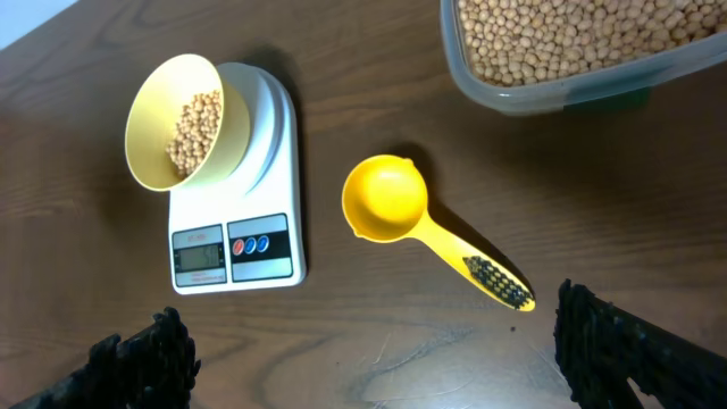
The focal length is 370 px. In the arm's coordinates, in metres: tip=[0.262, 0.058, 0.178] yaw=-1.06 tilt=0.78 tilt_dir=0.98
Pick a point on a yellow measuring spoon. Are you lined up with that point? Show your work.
Yellow measuring spoon: pixel (384, 188)
Spot straight below the gripper: (467, 312)
Error right in the picture ≈ -0.055 m
Error up in the picture ≈ 0.093 m
Picture right, in the arm's axes = (cos(yaw), sin(yaw)) = (cos(-1.06), sin(-1.06)) = (0.489, -0.872)
Picture up, in the arm's axes = (-sin(yaw), cos(yaw)) = (0.872, 0.489)
Move = error right × picture right + error up × picture up = -0.055 × (0.489, -0.872) + 0.093 × (0.872, 0.489) = (0.054, 0.093) m
New position = tip + move = (0.262, 0.058) + (0.054, 0.093) = (0.316, 0.151) m
Distance to move = √(0.054² + 0.093²) = 0.108 m
Lined up (within 0.02 m)? 0.108 ≥ 0.02, so no
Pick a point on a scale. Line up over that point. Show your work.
Scale: pixel (235, 234)
Spot straight below the gripper: (467, 312)
Error right in the picture ≈ -0.200 m
Error up in the picture ≈ 0.064 m
Picture right, in the arm's axes = (cos(yaw), sin(yaw)) = (cos(-1.06), sin(-1.06)) = (0.489, -0.872)
Picture up, in the arm's axes = (-sin(yaw), cos(yaw)) = (0.872, 0.489)
Move = error right × picture right + error up × picture up = -0.200 × (0.489, -0.872) + 0.064 × (0.872, 0.489) = (-0.042, 0.206) m
New position = tip + move = (0.262, 0.058) + (-0.042, 0.206) = (0.220, 0.264) m
Distance to move = √((-0.042)² + 0.206²) = 0.210 m
Lined up before moving (within 0.02 m)? 0.210 ≥ 0.02, so no
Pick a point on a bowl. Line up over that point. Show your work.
Bowl: pixel (185, 77)
Spot straight below the gripper: (467, 312)
Error right in the picture ≈ -0.223 m
Error up in the picture ≈ 0.198 m
Picture right, in the arm's axes = (cos(yaw), sin(yaw)) = (cos(-1.06), sin(-1.06)) = (0.489, -0.872)
Picture up, in the arm's axes = (-sin(yaw), cos(yaw)) = (0.872, 0.489)
Move = error right × picture right + error up × picture up = -0.223 × (0.489, -0.872) + 0.198 × (0.872, 0.489) = (0.064, 0.291) m
New position = tip + move = (0.262, 0.058) + (0.064, 0.291) = (0.326, 0.349) m
Distance to move = √(0.064² + 0.291²) = 0.298 m
Lined up before moving (within 0.02 m)? 0.298 ≥ 0.02, so no
